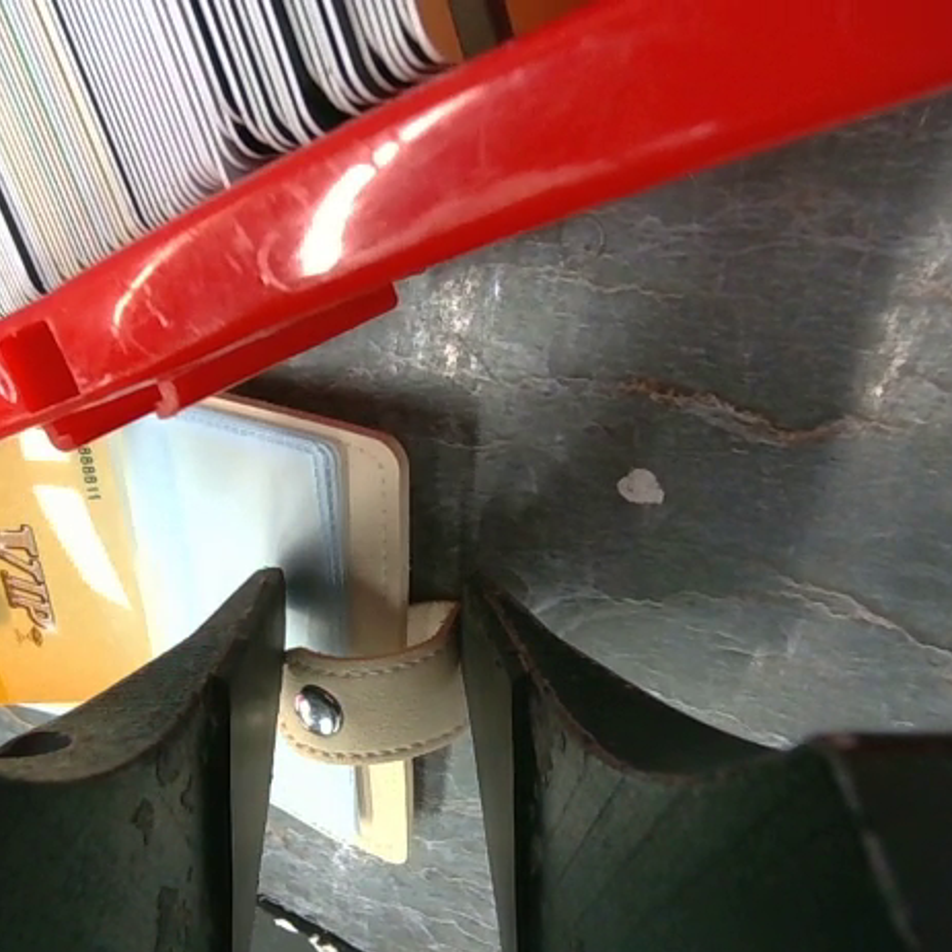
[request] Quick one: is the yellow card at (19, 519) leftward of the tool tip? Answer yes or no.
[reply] Yes.
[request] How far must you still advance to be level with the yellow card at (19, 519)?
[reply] Around 28 millimeters forward.
